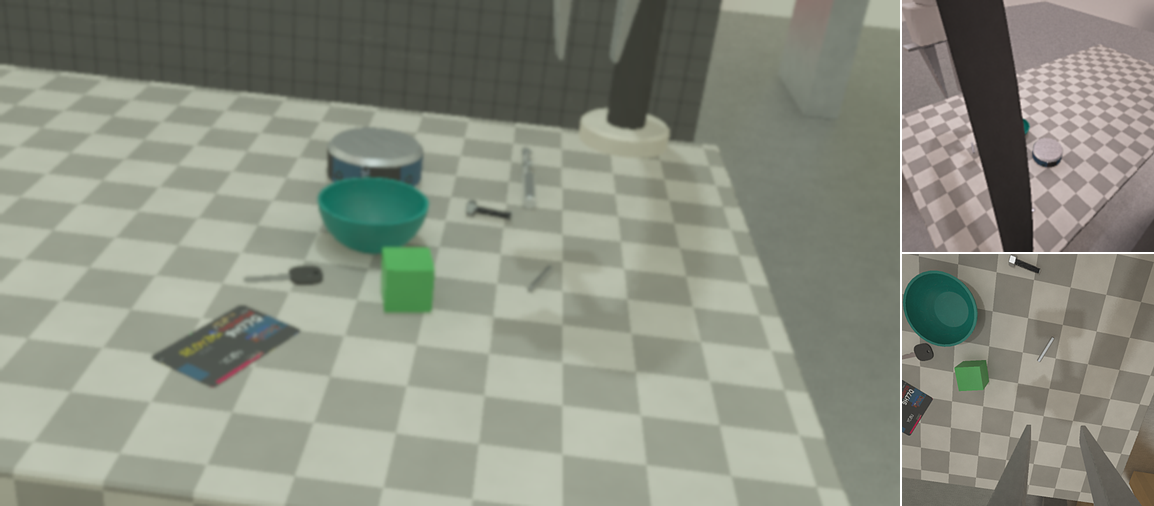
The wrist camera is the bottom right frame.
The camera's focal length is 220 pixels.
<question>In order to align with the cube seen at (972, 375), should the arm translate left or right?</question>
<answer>left</answer>
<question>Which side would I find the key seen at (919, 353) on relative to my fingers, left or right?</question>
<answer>left</answer>
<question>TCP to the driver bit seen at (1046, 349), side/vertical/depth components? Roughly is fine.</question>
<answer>left 0 centimeters, up 2 centimeters, forward 18 centimeters</answer>
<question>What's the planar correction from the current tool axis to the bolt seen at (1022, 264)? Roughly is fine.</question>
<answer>left 3 centimeters, up 13 centimeters</answer>
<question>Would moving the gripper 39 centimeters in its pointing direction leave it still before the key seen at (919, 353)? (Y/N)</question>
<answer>N</answer>
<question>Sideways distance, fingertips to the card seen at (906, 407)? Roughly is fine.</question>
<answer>left 23 centimeters</answer>
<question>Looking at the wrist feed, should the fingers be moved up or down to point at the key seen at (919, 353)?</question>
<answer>up</answer>
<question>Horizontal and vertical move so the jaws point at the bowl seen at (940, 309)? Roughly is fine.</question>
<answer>left 15 centimeters, up 8 centimeters</answer>
